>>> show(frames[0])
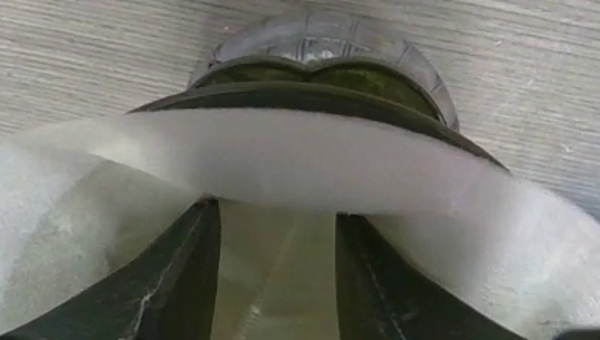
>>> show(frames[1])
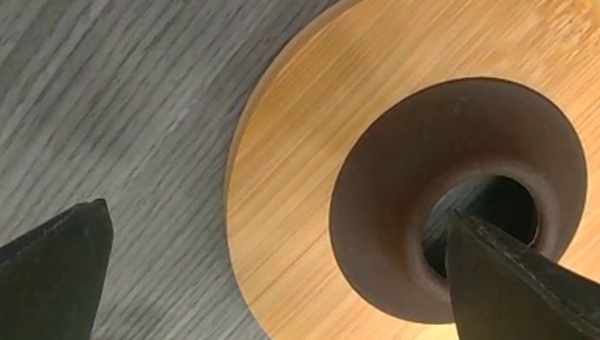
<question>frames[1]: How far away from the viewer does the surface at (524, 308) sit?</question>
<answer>~102 millimetres</answer>
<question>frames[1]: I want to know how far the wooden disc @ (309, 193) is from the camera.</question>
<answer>~165 millimetres</answer>
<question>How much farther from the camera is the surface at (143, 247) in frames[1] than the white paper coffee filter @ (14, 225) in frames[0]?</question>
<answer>69 millimetres</answer>
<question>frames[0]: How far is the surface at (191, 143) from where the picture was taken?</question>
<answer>~114 millimetres</answer>
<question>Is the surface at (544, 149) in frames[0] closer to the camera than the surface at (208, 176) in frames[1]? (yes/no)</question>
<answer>No</answer>
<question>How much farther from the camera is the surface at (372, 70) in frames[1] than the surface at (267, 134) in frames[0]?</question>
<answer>46 millimetres</answer>
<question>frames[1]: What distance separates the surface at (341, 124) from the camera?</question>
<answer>~160 millimetres</answer>
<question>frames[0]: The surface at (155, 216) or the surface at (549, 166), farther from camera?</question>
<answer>The surface at (549, 166)</answer>
